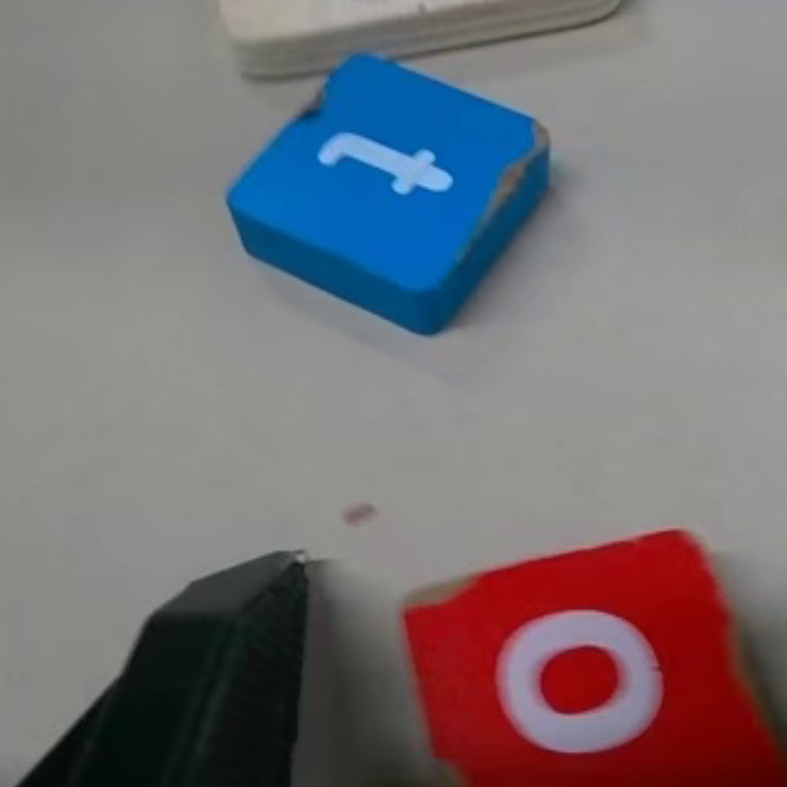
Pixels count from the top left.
Carrying the blue block at (x=404, y=180) to the red block at (x=584, y=684) means a horizontal move to the right in the frame.
the on-screen vertical direction for getting the red block at (x=584, y=684) to the blue block at (x=404, y=180) is up
